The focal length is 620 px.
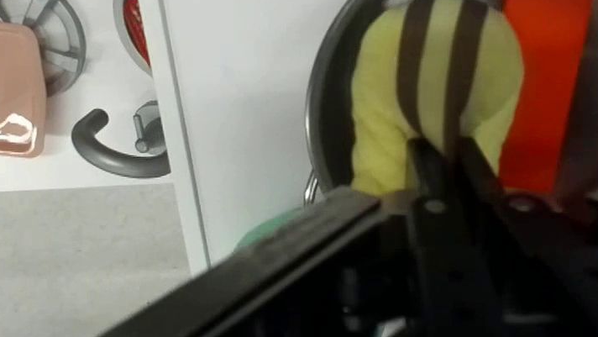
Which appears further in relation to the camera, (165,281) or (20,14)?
(165,281)

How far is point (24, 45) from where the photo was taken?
0.659m

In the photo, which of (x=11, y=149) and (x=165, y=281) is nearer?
(x=11, y=149)

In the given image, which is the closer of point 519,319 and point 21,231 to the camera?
point 519,319

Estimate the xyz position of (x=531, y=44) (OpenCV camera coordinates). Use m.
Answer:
(0.073, -0.039, 0.188)

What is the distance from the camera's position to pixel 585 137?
0.210 m

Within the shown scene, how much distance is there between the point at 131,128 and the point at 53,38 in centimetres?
12.6

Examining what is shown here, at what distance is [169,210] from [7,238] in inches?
15.23

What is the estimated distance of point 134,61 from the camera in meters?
0.669

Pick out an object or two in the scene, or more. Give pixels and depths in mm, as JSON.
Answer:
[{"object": "red strip", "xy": [552, 75], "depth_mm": 189}, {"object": "plushy", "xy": [382, 93], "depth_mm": 171}]

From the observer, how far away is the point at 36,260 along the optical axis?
1391 millimetres

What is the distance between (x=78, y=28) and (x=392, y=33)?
57.3 centimetres

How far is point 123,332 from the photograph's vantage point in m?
0.096

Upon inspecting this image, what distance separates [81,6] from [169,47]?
0.461 m

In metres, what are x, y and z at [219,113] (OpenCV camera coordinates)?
(-0.033, -0.024, 0.264)

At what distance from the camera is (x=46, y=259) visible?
1.383 metres

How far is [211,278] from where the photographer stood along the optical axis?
10.7 centimetres

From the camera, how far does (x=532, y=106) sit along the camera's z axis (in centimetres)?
19.5
